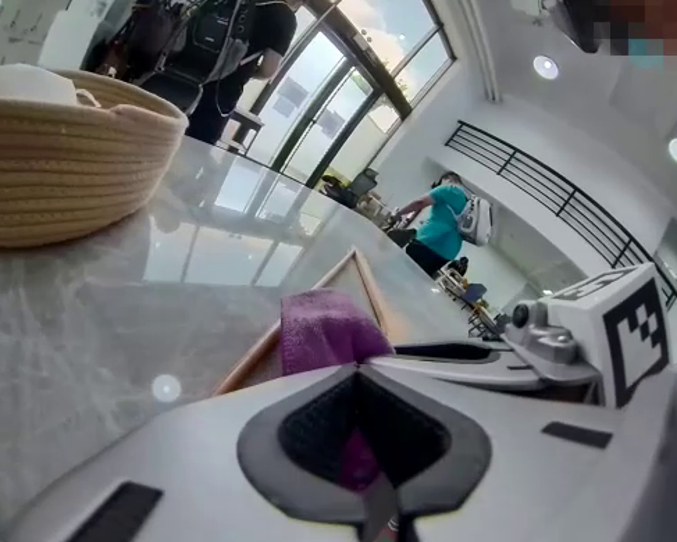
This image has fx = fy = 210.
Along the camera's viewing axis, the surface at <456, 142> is 13 ft out.
